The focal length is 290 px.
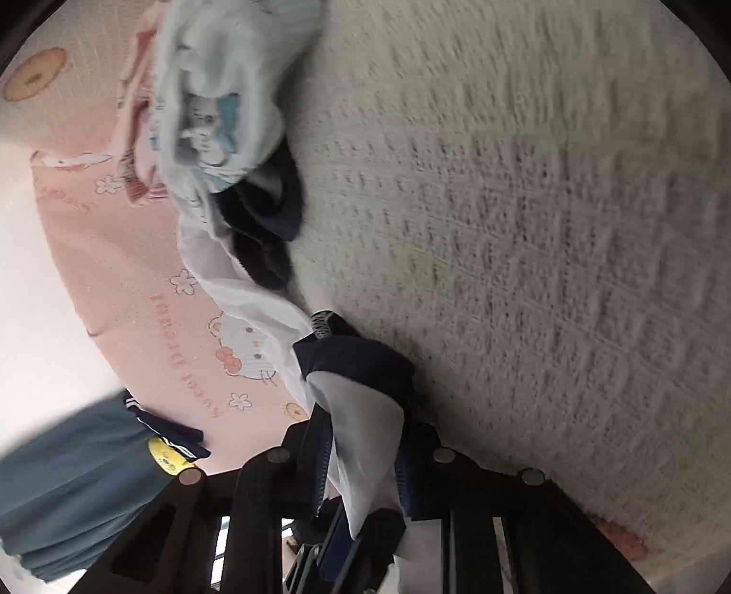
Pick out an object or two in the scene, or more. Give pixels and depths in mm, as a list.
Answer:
- navy cuff [358,358]: 111 mm

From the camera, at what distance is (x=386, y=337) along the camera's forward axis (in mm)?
120

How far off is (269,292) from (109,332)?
572 mm

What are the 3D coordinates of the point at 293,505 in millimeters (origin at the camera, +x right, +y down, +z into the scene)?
(-19, 54, 61)

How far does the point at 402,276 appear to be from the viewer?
9.1 cm

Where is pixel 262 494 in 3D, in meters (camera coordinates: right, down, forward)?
(-0.026, 0.049, 0.058)

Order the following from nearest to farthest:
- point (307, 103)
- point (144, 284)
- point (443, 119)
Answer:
point (443, 119) → point (307, 103) → point (144, 284)

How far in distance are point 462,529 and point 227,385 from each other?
2.211 feet

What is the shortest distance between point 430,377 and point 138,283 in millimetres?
601

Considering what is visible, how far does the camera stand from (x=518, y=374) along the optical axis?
0.212 ft

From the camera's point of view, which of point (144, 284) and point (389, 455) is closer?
point (389, 455)

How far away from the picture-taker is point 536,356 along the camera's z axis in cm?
5.7

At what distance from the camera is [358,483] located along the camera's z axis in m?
0.086

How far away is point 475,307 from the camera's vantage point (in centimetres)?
7.0

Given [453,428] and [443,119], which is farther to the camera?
[453,428]

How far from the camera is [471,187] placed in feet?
0.180

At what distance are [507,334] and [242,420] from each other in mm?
750

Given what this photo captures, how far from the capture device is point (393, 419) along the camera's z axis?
3.76 inches
